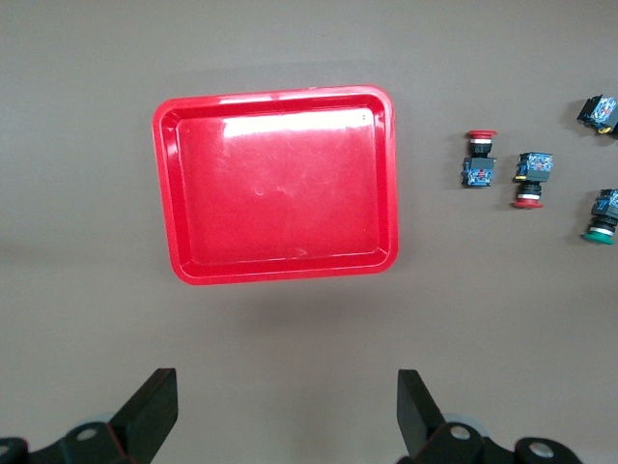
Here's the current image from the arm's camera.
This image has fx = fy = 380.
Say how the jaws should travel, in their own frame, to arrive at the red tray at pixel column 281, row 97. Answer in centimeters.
left by 3.2, up by 22.0, forward by 36.4
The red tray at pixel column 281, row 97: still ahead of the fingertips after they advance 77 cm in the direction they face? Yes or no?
no
